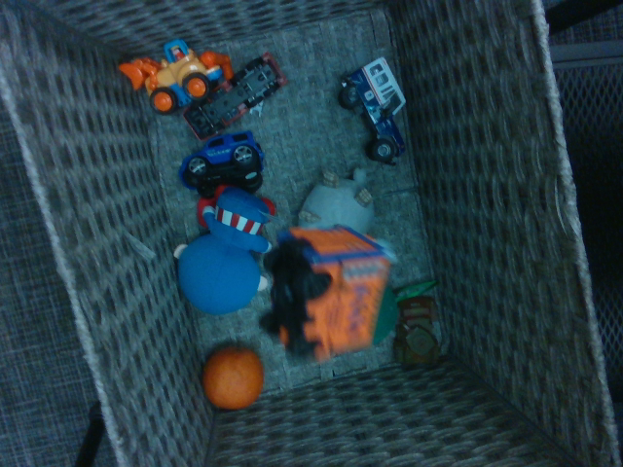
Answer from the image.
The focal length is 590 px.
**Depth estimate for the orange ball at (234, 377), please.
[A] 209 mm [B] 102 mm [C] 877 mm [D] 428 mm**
[D]

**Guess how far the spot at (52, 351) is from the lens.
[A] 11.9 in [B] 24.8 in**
[B]

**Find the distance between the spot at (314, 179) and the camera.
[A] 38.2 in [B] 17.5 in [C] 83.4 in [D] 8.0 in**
[B]

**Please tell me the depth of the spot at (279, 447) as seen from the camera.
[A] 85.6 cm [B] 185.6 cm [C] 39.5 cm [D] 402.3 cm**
[C]

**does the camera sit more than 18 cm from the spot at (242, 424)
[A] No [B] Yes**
[B]

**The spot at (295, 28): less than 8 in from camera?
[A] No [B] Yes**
[A]

